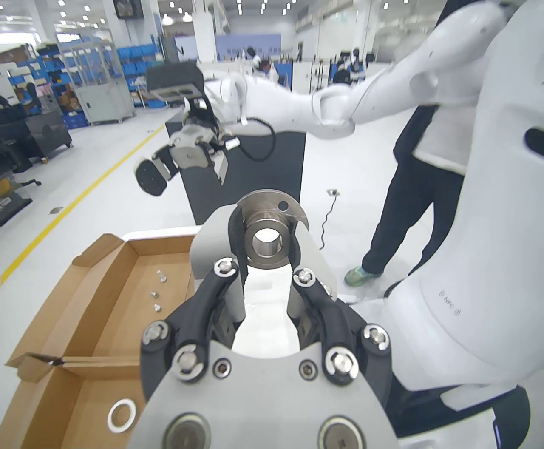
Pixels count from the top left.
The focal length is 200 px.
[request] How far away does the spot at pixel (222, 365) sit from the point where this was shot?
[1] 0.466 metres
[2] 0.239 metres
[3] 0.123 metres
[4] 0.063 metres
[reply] [4] 0.063 metres
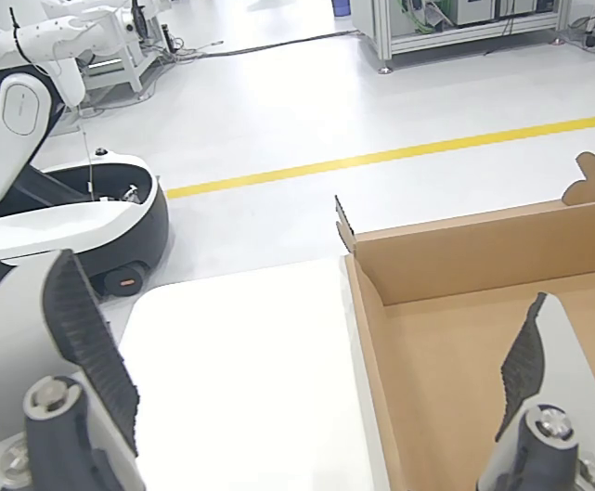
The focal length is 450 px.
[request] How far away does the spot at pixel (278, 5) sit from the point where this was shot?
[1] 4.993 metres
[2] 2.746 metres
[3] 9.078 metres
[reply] [1] 4.993 metres
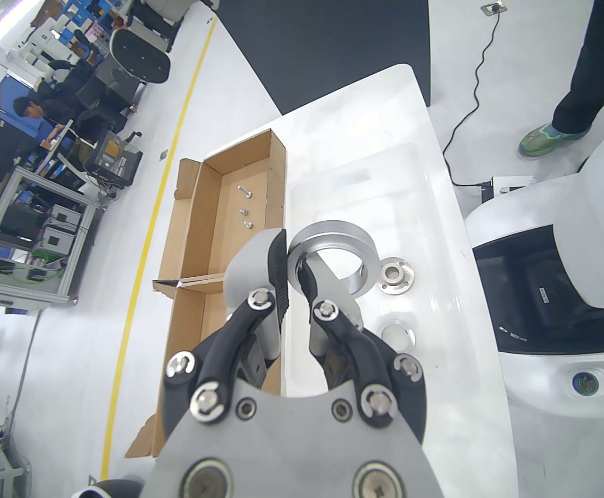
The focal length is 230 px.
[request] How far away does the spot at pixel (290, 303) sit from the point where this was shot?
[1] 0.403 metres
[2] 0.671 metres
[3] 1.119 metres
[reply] [1] 0.403 metres
